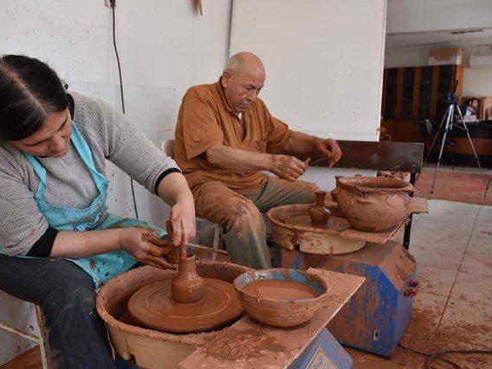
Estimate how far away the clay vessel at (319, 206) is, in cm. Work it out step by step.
Opposite edges: (325, 191), (314, 225)
Physical size ≈ 16.5 cm
Size in the image = √((325 - 314)² + (225 - 191)²) = 36 px
Focal length ≈ 430 px
Depth = focal length × physical size / size in the image = 430 × 16.5 / 36 = 197.1 cm
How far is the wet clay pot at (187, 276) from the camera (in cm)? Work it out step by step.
Opposite edges: (187, 255), (187, 303)
Physical size ≈ 13.9 cm
Size in the image = 303 - 255 = 48 px
Depth = focal length × physical size / size in the image = 430 × 13.9 / 48 = 124.5 cm
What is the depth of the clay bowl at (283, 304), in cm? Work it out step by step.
Opposite edges: (235, 287), (328, 287)
Physical size ≈ 21.8 cm
Size in the image = 328 - 235 = 93 px
Depth = focal length × physical size / size in the image = 430 × 21.8 / 93 = 100.8 cm
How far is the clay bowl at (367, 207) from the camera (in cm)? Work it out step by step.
Opposite edges: (331, 193), (412, 193)
Physical size ≈ 34.8 cm
Size in the image = 412 - 331 = 81 px
Depth = focal length × physical size / size in the image = 430 × 34.8 / 81 = 184.7 cm
